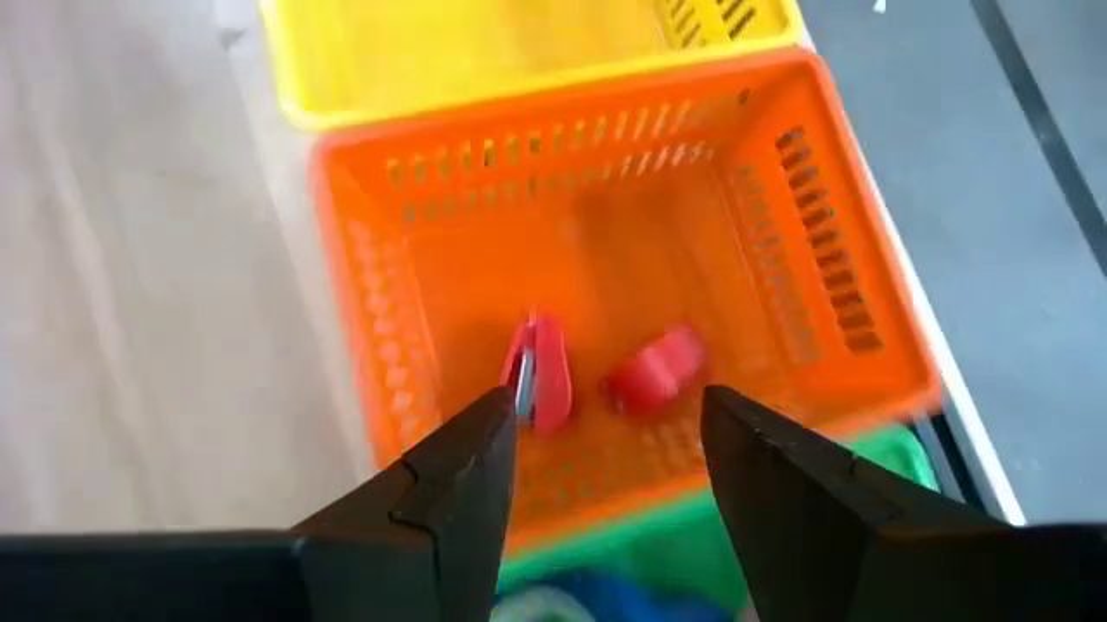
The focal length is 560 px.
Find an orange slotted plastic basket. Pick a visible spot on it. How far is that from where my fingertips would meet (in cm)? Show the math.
Where the fingertips would meet: at (620, 407), depth ≈ 10.9 cm
Orange slotted plastic basket: at (635, 204), depth ≈ 21.2 cm
Ahead = object depth - fingertip depth = 21.2 - 10.9 = 10.3 cm
Right of the fingertips ≈ 1.6 cm
Down from the fingertips ≈ -5.9 cm
Distance = √(ahead² + right² + down²) = √(10.3² + 1.6² + (-5.9)²) = 12.0 cm
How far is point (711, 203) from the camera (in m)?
0.216
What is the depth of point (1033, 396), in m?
1.108
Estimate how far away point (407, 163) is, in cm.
16.0
